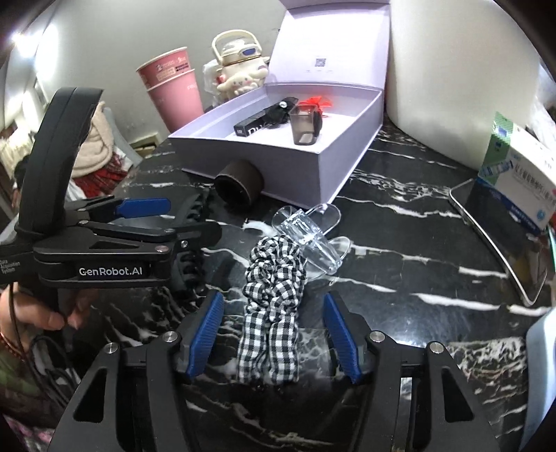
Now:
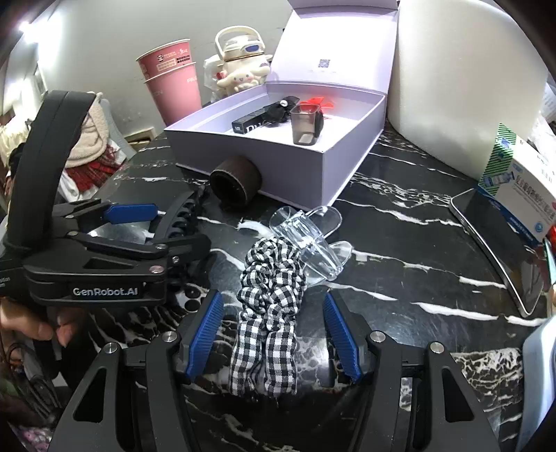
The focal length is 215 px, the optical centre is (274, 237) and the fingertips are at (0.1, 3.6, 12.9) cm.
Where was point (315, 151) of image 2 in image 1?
[311, 152]
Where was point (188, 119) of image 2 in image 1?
[191, 125]
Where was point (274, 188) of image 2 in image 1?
[275, 189]
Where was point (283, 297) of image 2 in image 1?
[284, 290]
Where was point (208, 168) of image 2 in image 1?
[213, 172]
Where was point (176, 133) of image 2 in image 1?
[179, 140]
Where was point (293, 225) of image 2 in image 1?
[294, 223]
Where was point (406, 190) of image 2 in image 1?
[404, 184]
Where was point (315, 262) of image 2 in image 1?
[315, 257]
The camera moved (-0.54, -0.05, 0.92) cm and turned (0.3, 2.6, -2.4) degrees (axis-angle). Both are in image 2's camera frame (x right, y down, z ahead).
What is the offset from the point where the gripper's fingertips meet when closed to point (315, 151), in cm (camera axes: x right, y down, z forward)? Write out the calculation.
Same point in image 1: (311, 152)
Lens distortion: too large to triangulate
Depth ≈ 13.1 cm
Right of the camera ≈ 2.7 cm
Down from the camera ≈ -5.7 cm
From the fingertips = (right, down, depth) - fingertips = (2.7, -5.7, 13.1) - (0.1, 3.6, 12.9) = (2.6, -9.3, 0.2) cm
If I closed now, would that point be between the fingertips? no
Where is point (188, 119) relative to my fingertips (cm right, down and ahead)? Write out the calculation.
Same point in image 1: (191, 125)
Lens distortion: too large to triangulate
Depth ≈ 24.9 cm
Right of the camera ≈ -12.0 cm
Down from the camera ≈ -16.4 cm
From the fingertips = (right, down, depth) - fingertips = (-12.0, -16.4, 24.9) - (0.1, 3.6, 12.9) = (-12.1, -20.0, 12.0) cm
If I closed now, would that point be between the fingertips? no
